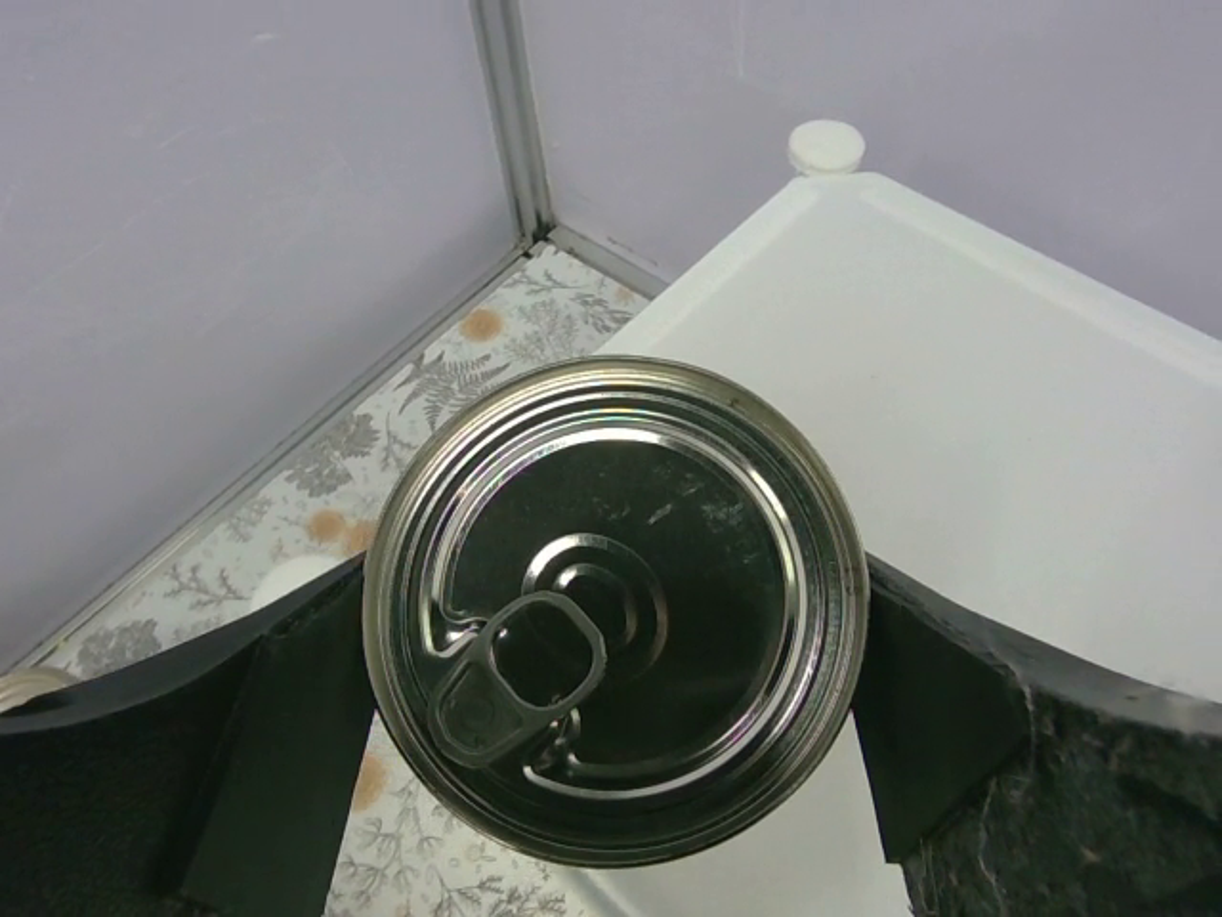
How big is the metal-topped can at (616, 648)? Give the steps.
Physical size ~ 7.7 cm
Edge pixels: (616, 358), (616, 866)
Apparent size = 866 - 358 = 508 px
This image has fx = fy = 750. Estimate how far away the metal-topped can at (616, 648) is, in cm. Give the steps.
Distance = focal length * physical size / apparent size = 750 * 7.7 / 508 = 11.4 cm
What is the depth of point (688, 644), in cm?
11.5
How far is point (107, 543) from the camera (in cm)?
60.9
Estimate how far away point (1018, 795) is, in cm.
7.6
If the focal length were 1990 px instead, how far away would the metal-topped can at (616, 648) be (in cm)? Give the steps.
Distance = focal length * physical size / apparent size = 1990 * 7.7 / 508 = 30.2 cm
